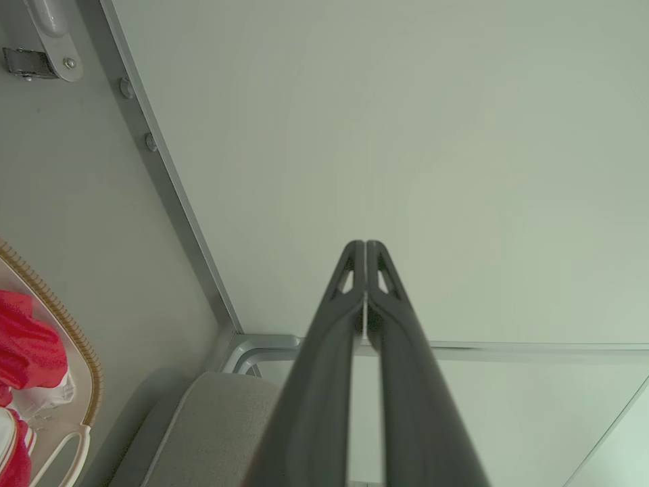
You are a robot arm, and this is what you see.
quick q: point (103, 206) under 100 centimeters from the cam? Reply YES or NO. YES
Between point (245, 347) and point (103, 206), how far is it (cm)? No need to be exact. 54
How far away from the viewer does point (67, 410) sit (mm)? 419
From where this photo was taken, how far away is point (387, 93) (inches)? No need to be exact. 20
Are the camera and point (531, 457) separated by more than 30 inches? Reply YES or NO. YES
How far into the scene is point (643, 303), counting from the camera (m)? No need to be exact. 0.63
